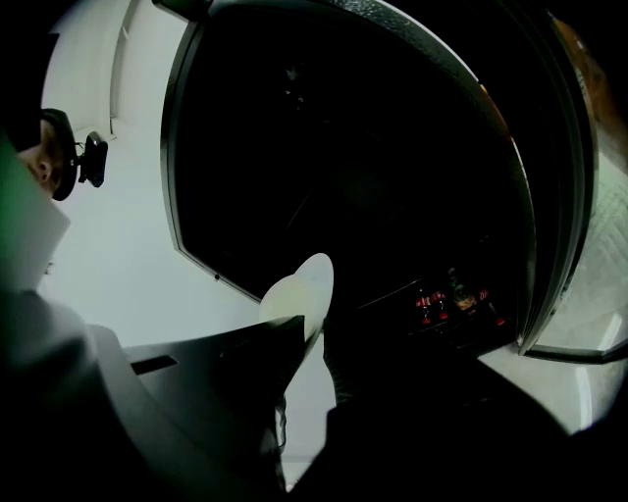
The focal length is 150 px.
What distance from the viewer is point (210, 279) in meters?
0.48

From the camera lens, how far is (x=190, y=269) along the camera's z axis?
0.46 meters

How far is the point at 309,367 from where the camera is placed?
0.48 metres

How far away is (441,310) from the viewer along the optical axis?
1.264 ft

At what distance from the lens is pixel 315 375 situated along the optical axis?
46.6cm

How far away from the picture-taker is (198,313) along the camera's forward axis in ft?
1.31

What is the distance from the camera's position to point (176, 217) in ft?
0.56

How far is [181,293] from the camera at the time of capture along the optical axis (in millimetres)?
399

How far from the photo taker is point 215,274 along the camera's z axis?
230 mm
